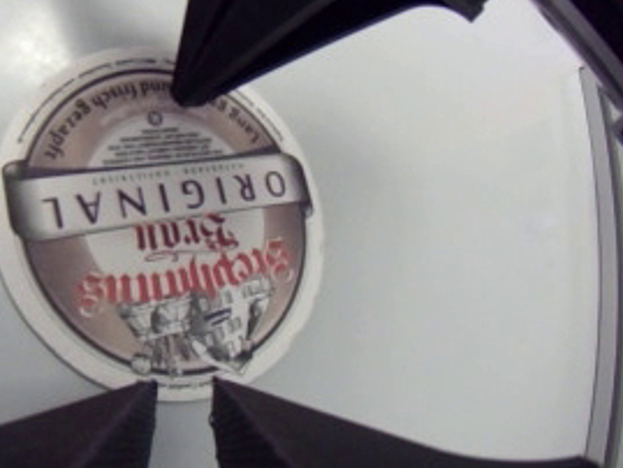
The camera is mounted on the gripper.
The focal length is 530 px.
I want to know how far the spot at pixel column 519, row 344 is from the camera. (Unit: centimeters) Reply in plain English.
Answer:
Somewhere near 24.8 centimeters.
If I'm looking through this camera, how far away is the spot at pixel column 15, row 151 (centimeters)? Reply in plain English.
Answer:
It's roughly 11.9 centimeters from the lens.
What's the distance between the spot at pixel column 177, row 165 and the spot at pixel column 126, row 179 (centimeters)? Reply in plain English.
Answer:
Around 1.7 centimeters.
Where along the depth axis is the spot at pixel column 177, row 165, counting from the camera (centimeters)? Reply in plain English.
Answer:
About 14.8 centimeters.
For the spot at pixel column 316, row 406 and the spot at pixel column 75, row 209, which is farther from the camera? Reply in plain English.
Answer:
The spot at pixel column 316, row 406, I'd say.
Depth reading at the spot at pixel column 200, row 323 (centimeters)? Reply in plain English.
Answer:
Its depth is about 14.1 centimeters.
